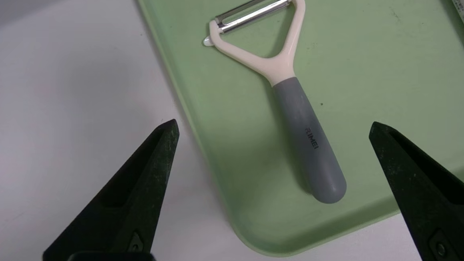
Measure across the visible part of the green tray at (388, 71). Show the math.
True span ≈ 20.0 cm
Edge pixels: (193, 131), (461, 24)
Span in the image = sqrt((461 - 193)^2 + (131 - 24)^2) = 289 px
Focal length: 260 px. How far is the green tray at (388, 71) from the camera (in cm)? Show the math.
Distance from the camera = focal length * true span / span in the image = 260 * 20.0 / 289 = 18.0 cm
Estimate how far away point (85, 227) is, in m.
0.066
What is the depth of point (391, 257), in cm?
18.5
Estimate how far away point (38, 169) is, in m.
0.187
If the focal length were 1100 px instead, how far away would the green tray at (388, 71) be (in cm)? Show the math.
Distance from the camera = focal length * true span / span in the image = 1100 * 20.0 / 289 = 76.1 cm
